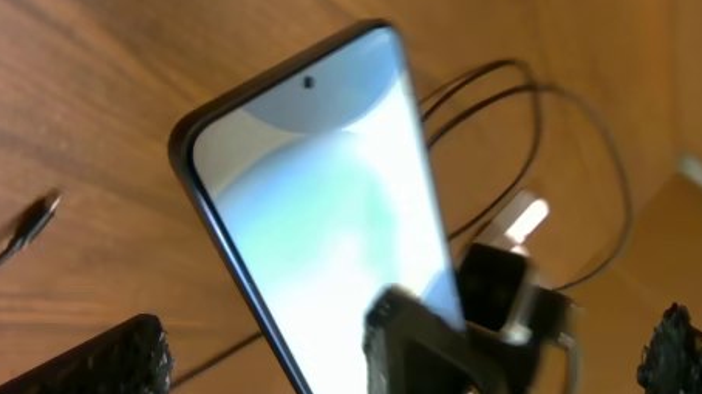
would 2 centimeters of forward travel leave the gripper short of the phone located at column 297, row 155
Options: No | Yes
Yes
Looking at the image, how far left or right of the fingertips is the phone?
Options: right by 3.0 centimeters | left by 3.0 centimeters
left by 3.0 centimeters
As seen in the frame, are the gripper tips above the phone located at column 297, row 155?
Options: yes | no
no
